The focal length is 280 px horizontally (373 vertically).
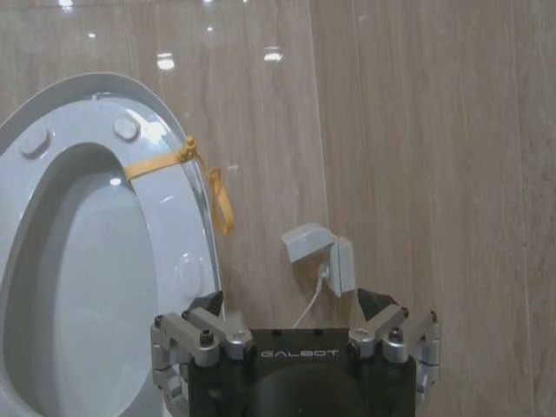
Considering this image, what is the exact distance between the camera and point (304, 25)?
731 mm

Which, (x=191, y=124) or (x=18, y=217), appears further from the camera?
(x=191, y=124)

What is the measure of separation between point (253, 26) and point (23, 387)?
68.9 centimetres

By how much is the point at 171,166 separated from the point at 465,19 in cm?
38.1

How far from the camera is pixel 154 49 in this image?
684 millimetres

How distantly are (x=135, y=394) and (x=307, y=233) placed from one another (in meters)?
0.36

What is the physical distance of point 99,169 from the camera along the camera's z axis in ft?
1.43

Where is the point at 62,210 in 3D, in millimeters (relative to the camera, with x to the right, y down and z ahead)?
(-331, -1, 426)

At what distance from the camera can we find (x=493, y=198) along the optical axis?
0.28 m

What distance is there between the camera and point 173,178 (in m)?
0.40

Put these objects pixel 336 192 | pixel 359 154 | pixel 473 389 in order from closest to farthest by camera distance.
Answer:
pixel 473 389, pixel 359 154, pixel 336 192

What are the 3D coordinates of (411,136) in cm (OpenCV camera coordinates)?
(18.6, -8.0, 40.0)

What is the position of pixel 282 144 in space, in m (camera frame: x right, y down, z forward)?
(0.005, -0.126, 0.705)

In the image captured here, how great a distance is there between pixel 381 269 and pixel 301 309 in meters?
0.24

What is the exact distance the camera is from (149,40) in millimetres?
684

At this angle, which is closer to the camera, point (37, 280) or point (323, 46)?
point (37, 280)

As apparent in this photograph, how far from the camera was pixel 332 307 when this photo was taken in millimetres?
689

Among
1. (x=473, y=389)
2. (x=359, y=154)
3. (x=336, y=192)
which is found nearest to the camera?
(x=473, y=389)

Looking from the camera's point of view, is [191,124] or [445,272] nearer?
[445,272]

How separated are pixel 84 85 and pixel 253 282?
0.44 metres

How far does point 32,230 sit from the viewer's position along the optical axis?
0.40m

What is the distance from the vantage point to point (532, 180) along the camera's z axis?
0.787ft

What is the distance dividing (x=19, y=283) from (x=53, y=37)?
492mm
